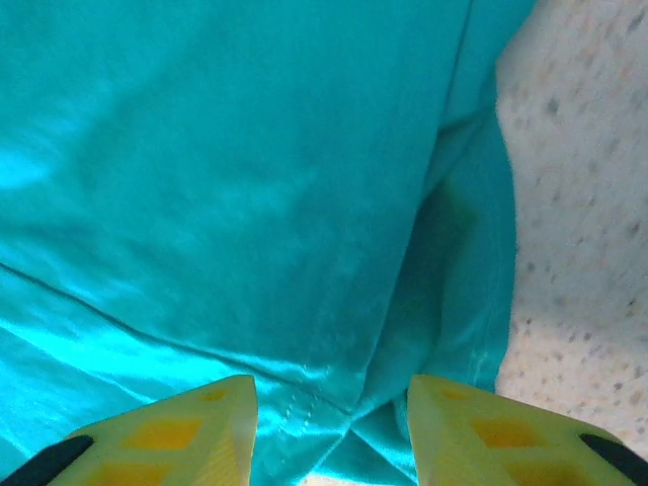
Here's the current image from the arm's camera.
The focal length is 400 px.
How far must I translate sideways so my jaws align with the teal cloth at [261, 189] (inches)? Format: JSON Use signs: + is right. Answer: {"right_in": -0.9}
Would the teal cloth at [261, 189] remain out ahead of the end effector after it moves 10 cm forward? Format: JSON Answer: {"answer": false}
